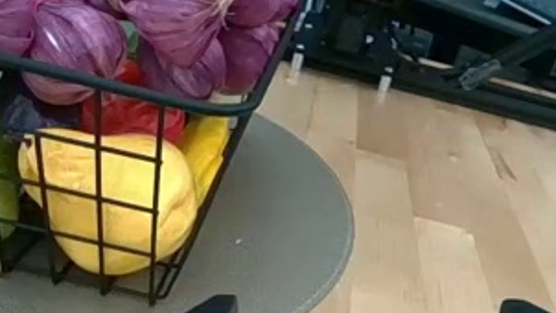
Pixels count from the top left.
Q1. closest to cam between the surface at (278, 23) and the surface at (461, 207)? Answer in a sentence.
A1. Of the surface at (278, 23) and the surface at (461, 207), the one in front from the camera's view is the surface at (278, 23).

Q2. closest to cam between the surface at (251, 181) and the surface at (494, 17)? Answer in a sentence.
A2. Of the surface at (251, 181) and the surface at (494, 17), the one in front from the camera's view is the surface at (251, 181).

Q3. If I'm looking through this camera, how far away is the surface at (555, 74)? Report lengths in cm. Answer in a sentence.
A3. The surface at (555, 74) lies at roughly 97.7 cm from the camera.

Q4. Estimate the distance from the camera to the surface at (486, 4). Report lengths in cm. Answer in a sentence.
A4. From the viewpoint of this photo, the surface at (486, 4) is 104.7 cm away.

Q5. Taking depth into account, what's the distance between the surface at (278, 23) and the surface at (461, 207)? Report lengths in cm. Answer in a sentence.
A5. distance from the surface at (278, 23) to the surface at (461, 207) is roughly 24.0 cm

